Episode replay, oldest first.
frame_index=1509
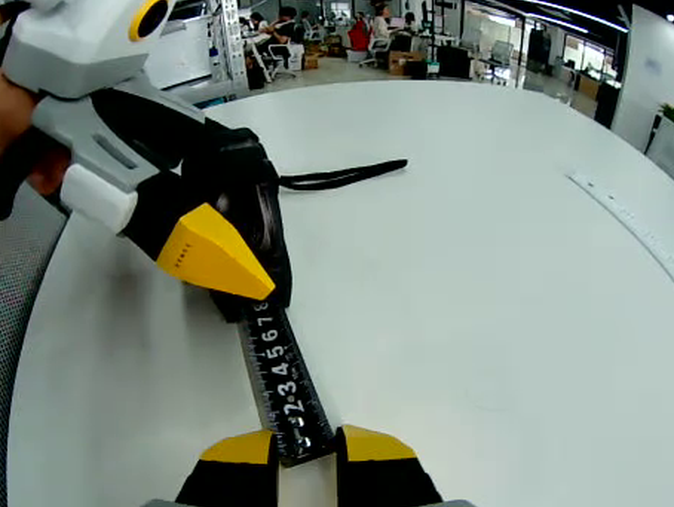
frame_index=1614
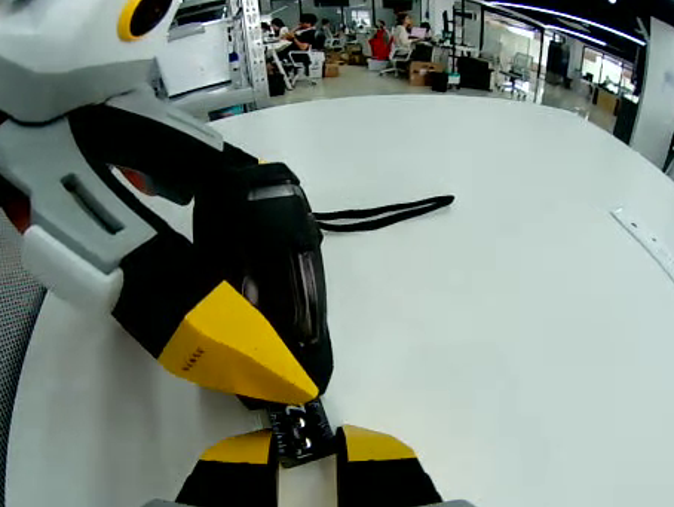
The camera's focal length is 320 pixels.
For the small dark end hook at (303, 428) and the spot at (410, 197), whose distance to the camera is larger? the spot at (410, 197)
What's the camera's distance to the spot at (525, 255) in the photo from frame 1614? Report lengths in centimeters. ~19.9 cm
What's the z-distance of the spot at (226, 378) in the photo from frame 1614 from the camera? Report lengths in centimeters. ~8.3 cm
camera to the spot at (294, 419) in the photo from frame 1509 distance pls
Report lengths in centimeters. ~11.0 cm
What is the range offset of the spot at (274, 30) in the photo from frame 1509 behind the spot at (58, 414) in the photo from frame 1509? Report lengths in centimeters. ~321.4 cm
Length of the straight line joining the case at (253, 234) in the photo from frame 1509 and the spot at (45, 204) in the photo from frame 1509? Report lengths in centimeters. ~31.6 cm
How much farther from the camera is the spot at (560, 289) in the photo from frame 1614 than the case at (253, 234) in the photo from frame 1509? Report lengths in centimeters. 3.6 cm
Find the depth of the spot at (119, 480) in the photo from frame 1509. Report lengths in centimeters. ~9.0 cm
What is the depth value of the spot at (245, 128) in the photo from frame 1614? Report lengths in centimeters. ~41.7 cm
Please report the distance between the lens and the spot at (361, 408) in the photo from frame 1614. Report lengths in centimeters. ~12.4 cm
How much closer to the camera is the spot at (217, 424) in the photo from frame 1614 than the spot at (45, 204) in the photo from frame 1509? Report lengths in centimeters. 12.4 cm
